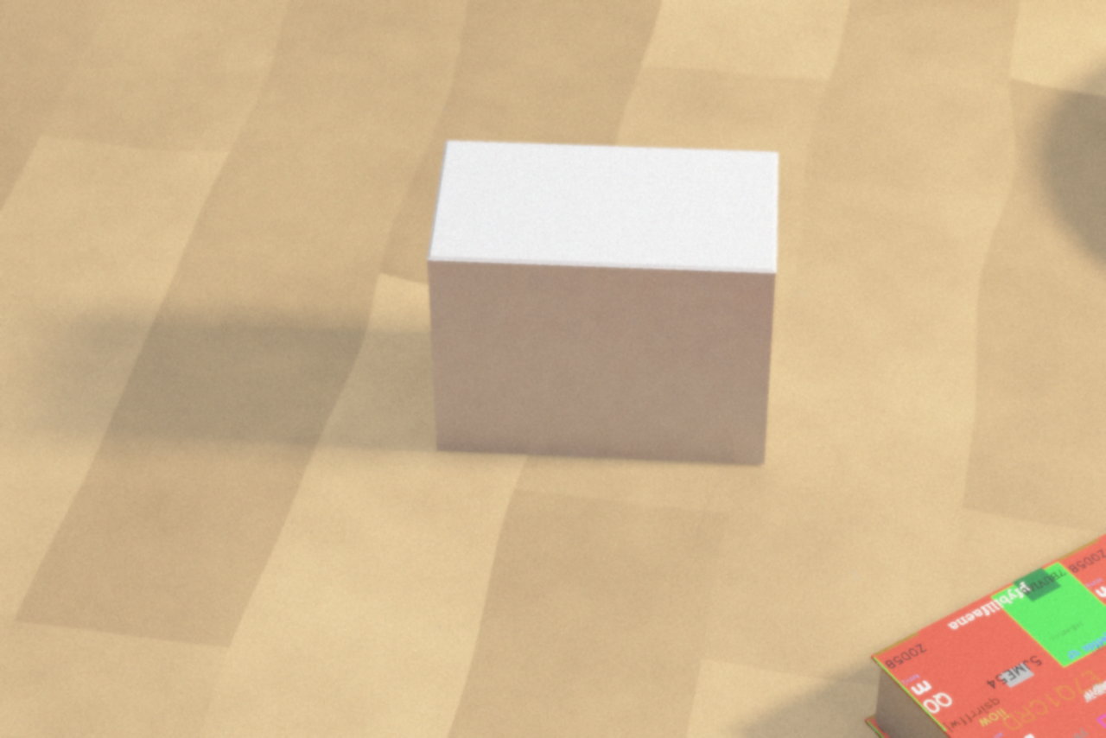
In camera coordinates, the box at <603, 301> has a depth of 69.9 centimeters.
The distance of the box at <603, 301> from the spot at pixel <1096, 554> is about 13.5 centimeters.
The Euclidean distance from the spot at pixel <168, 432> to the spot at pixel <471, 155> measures 11.0 centimeters.
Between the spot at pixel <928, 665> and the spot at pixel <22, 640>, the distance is 22.0 centimeters.
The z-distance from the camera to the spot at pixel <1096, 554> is 67.7 centimeters.
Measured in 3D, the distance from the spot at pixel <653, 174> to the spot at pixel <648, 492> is 8.2 centimeters.
